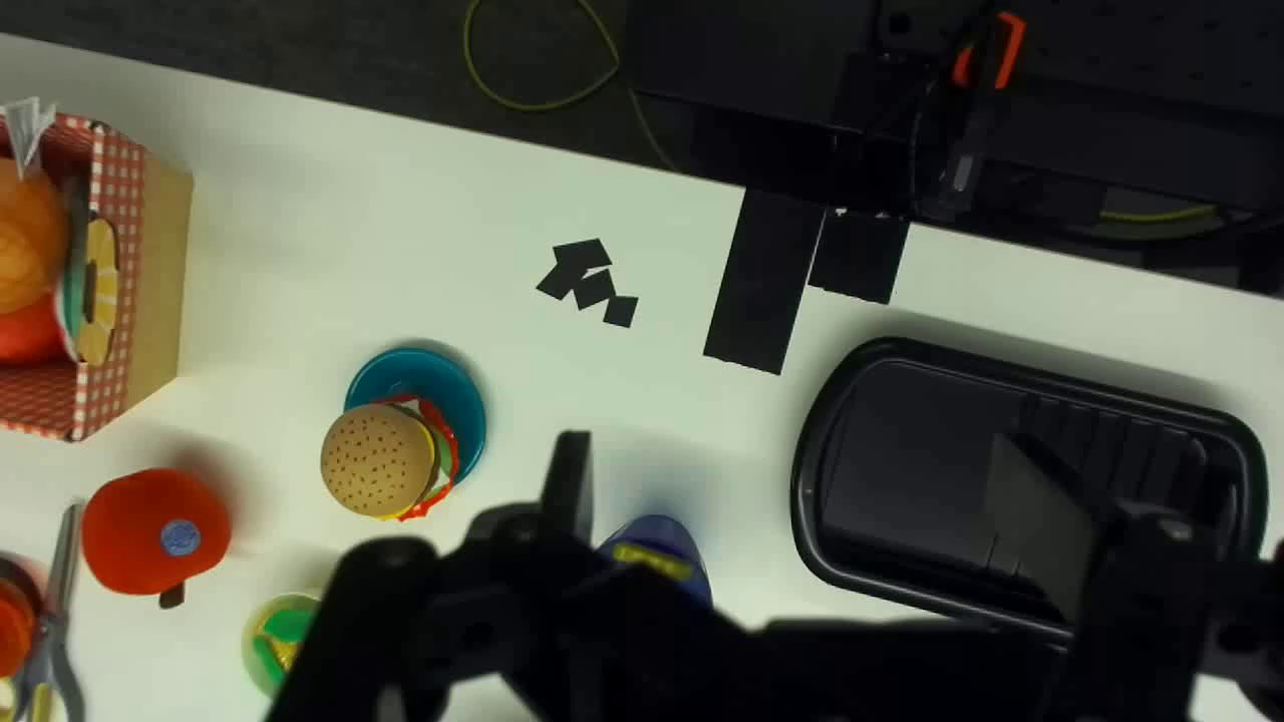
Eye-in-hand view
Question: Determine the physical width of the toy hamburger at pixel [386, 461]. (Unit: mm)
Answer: The breadth of the toy hamburger at pixel [386, 461] is about 80 millimetres.

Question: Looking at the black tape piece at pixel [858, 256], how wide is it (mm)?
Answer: Measured across, the black tape piece at pixel [858, 256] comes to 49 millimetres.

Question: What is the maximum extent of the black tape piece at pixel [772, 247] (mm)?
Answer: In the real world, the longest dimension of the black tape piece at pixel [772, 247] is about 107 millimetres.

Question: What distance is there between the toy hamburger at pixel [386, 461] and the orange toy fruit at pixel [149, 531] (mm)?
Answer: From the toy hamburger at pixel [386, 461] to the orange toy fruit at pixel [149, 531] it is 169 millimetres.

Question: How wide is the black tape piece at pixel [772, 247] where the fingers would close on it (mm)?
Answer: The real-world width of the black tape piece at pixel [772, 247] is close to 50 millimetres.

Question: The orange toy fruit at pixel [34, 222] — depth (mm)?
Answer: The distance between the lens and the orange toy fruit at pixel [34, 222] is 411 millimetres.

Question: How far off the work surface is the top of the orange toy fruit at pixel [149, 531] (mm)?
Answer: The top of the orange toy fruit at pixel [149, 531] is 70 millimetres above the work surface.

